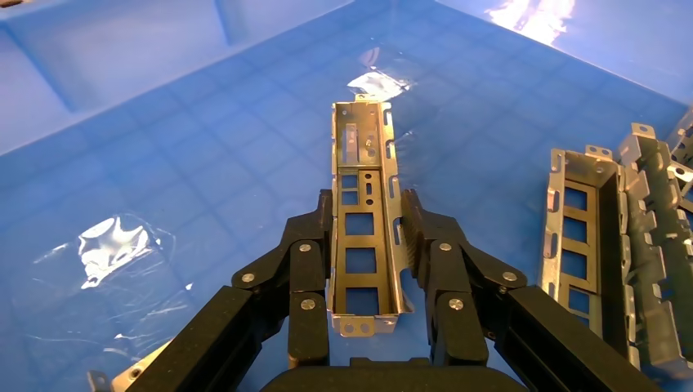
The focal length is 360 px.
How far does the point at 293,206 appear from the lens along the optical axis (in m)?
0.199

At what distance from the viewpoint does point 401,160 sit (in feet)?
0.718

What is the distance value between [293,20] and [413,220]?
253 mm

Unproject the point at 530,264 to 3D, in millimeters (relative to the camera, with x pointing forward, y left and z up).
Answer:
(176, -91, -32)

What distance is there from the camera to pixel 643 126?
0.184 m

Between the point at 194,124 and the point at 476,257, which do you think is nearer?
the point at 476,257

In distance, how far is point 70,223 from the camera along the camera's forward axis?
193 mm

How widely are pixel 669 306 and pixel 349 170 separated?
0.150m

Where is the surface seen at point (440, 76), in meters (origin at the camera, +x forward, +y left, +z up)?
(0.270, -0.071, 0.094)

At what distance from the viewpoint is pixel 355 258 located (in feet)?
0.594

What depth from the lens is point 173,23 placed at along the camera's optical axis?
24.9cm

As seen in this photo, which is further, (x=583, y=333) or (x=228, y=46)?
(x=228, y=46)

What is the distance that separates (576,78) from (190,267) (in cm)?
29.4

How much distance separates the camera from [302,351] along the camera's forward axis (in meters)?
0.079

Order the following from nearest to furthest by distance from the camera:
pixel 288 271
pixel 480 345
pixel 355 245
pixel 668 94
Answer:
pixel 480 345 < pixel 288 271 < pixel 355 245 < pixel 668 94

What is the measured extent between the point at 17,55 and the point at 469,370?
277 mm

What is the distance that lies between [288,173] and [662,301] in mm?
182

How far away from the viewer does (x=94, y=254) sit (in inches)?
7.16

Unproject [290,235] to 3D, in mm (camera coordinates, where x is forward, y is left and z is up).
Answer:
(130, 21, -13)

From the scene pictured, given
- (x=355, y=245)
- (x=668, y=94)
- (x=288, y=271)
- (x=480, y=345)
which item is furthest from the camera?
(x=668, y=94)

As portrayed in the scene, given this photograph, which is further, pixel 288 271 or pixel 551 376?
pixel 288 271

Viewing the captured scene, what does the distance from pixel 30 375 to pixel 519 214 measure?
241mm

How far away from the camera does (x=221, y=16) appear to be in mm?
269
